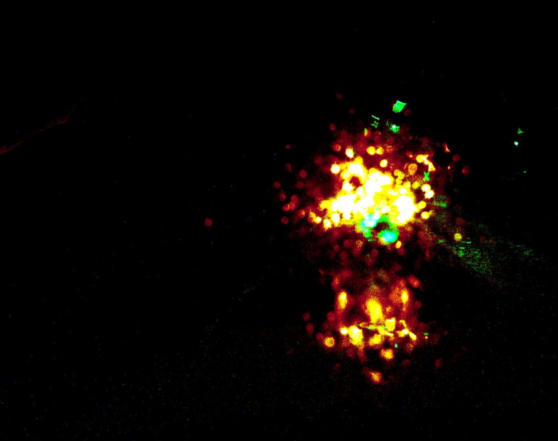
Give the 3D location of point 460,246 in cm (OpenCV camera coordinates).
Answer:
(384, 58, 743)

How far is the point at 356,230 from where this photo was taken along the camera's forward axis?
8002 mm

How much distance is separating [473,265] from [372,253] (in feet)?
7.92

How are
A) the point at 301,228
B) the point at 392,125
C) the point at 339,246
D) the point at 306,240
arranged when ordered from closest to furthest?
the point at 339,246, the point at 306,240, the point at 301,228, the point at 392,125

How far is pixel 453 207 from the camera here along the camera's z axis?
14.3m

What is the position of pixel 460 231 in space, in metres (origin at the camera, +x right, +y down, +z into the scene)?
(4.92, 0.36, 9.46)

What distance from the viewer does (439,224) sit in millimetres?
11102

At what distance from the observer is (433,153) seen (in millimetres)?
28321

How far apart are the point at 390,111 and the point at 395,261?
50.2 metres

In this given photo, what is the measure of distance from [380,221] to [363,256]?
0.84m

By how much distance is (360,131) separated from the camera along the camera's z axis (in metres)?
52.2

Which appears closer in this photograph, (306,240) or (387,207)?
(387,207)

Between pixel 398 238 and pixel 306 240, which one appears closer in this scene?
pixel 398 238

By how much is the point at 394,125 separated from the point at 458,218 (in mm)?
41279

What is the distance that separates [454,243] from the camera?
777 centimetres

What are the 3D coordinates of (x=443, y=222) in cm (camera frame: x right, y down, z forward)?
(530, 14, 1141)

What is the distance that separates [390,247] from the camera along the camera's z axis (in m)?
8.15

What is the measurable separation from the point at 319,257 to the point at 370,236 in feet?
3.92

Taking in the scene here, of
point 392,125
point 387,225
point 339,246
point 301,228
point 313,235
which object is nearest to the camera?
point 387,225

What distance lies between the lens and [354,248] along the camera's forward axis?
26.4ft

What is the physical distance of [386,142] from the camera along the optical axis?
5072cm

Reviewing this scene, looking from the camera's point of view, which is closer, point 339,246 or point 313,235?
point 339,246

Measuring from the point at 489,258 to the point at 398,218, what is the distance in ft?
6.89
